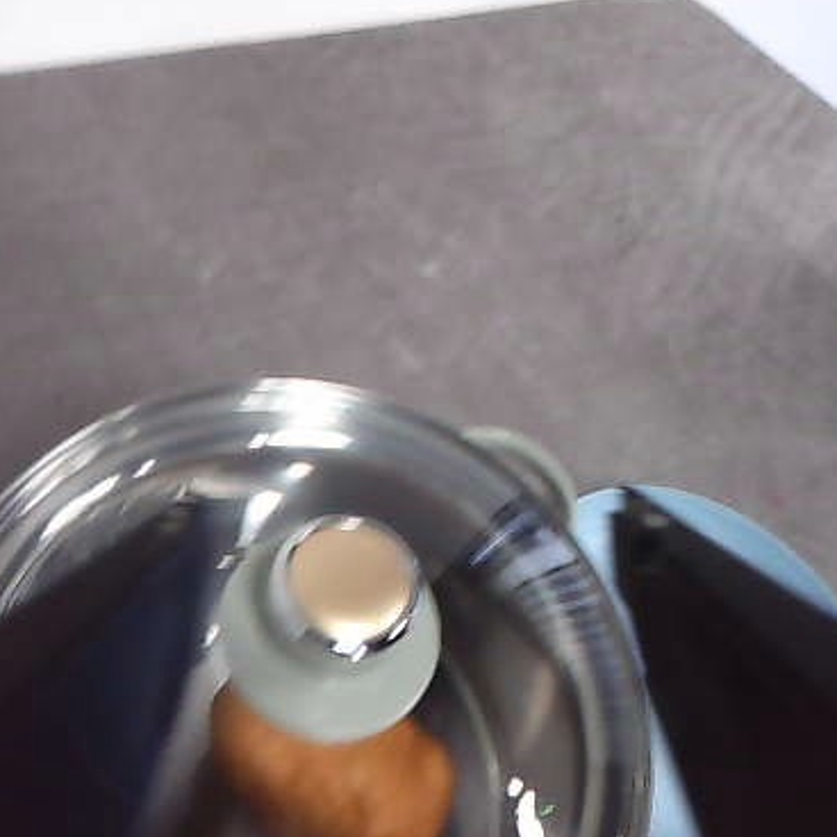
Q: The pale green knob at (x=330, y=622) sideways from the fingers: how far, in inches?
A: left 0.9
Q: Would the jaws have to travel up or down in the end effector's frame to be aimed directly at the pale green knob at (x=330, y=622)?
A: down
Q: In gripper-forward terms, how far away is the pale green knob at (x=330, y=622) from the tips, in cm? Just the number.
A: 13.7
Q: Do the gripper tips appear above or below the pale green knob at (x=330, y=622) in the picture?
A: above
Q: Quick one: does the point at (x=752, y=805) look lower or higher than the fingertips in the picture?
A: lower
